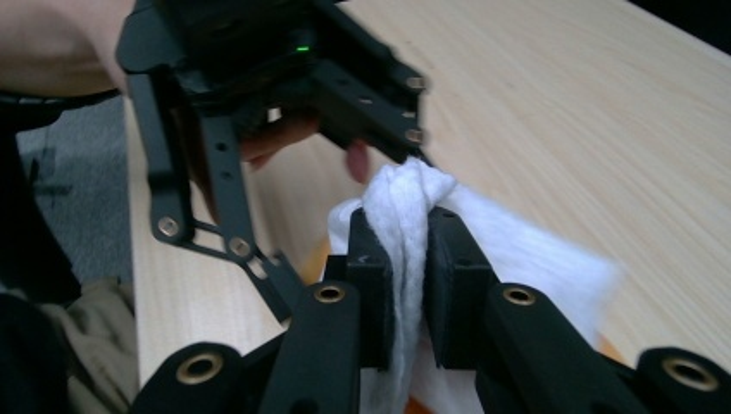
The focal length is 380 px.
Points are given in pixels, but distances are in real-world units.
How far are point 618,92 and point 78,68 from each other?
1.448ft

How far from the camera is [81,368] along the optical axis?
0.28 metres

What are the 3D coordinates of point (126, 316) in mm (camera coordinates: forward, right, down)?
(317, -203, 94)

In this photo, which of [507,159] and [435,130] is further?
[435,130]

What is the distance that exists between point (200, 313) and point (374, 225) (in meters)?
0.17

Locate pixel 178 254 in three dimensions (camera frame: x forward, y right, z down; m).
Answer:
(0.240, -0.120, 0.031)

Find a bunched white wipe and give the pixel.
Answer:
(406, 202)

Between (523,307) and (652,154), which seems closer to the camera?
(523,307)

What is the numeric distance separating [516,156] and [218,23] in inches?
9.83

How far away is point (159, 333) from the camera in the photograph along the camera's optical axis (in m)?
0.21

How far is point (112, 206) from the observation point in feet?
3.64

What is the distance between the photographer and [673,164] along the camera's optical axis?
299 millimetres

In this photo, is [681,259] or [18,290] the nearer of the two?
[681,259]

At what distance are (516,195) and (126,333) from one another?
326 millimetres

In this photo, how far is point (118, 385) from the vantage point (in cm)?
27.6

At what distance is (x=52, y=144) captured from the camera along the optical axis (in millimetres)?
1272

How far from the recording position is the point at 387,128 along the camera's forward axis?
14.2 cm

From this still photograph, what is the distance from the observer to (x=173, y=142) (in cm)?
13.8
